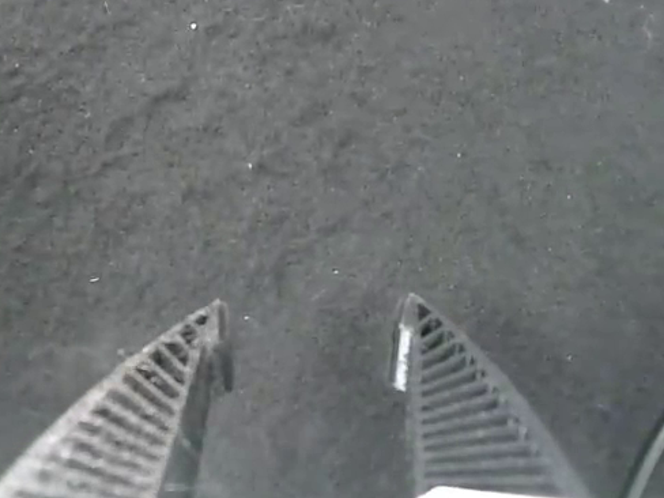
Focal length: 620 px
Measure how far the point at (566, 86) and the point at (329, 339) are from each other. (Unit: inches) Roughly is fine. 4 inches
How far does the point at (566, 86) lie from the point of view of this shot, in inches? Roughly is fine. 7 inches
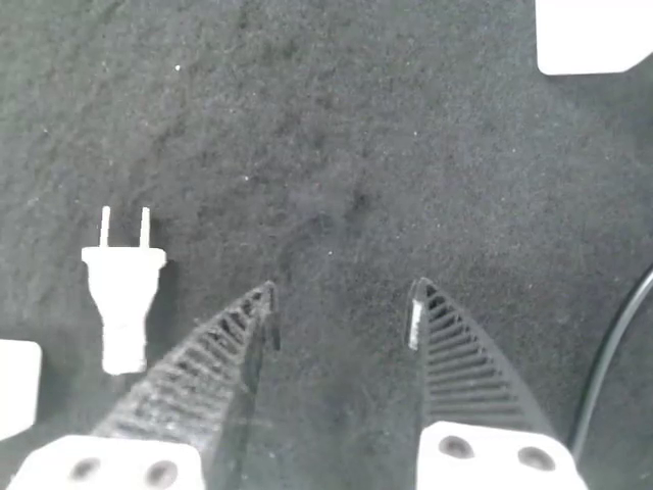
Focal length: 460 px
Measure how far the point at (425, 310) and the point at (129, 60) are from each other. (Unit: inches) Roughly is fine. 5 inches
How far does the point at (425, 310) lie from the point of view of this shot, in inches? Roughly is fine. 5 inches
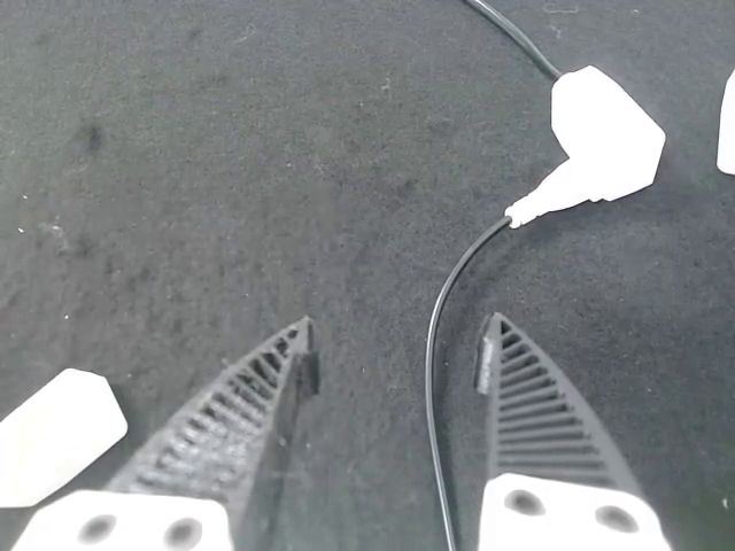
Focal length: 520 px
Measure how far the point at (148, 327) and the point at (650, 424) are from each other. (Unit: inches) Roughly is fine. 8 inches
How far does the point at (734, 199) lie from the point of view of this shot, in inches? Roughly is fine. 8 inches
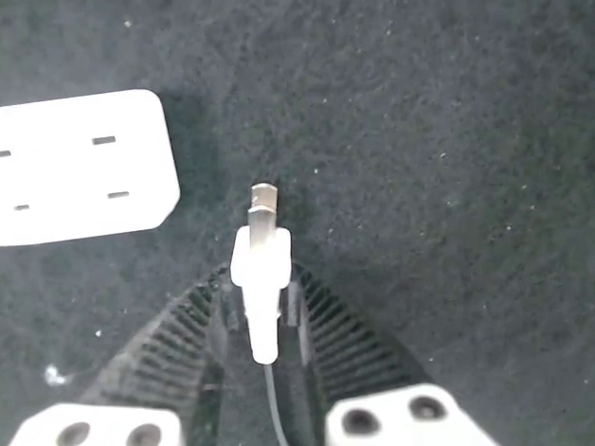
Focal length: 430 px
Measure how far the point at (467, 432) and the point at (310, 155) are from each other. (Unit: inches) Roughly is fine. 3 inches
How far does the point at (310, 155) lie from the point of view of this shot, in inches? Roughly is fine. 4 inches
